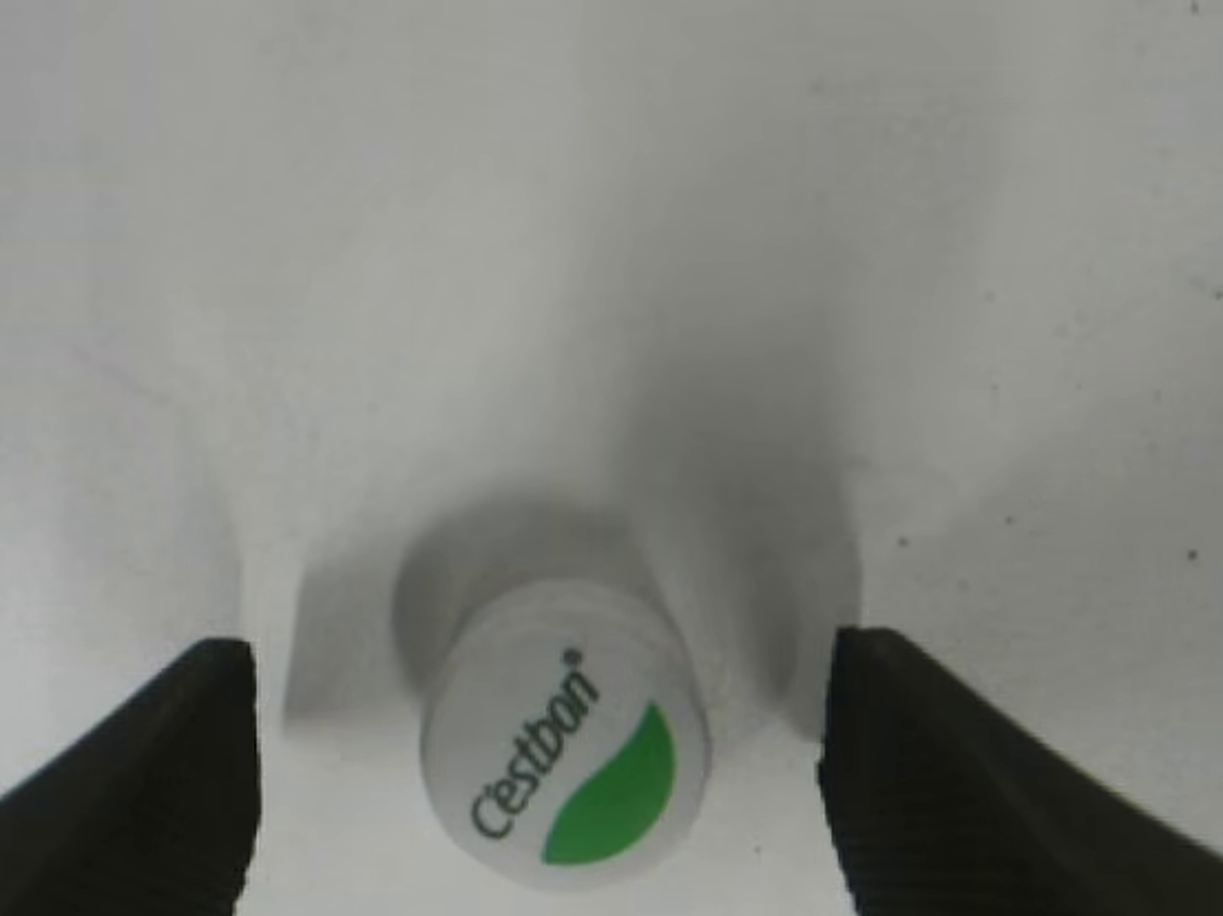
Operator: How wide is the cap where the fingers would close on it (centimetres)? Roughly is fine. Don't use digits.
Robot: Three centimetres
Operator: Checking: how far is the cap from my camera right now (centimetres)? Roughly is fine. Don't use digits.
Robot: Eleven centimetres
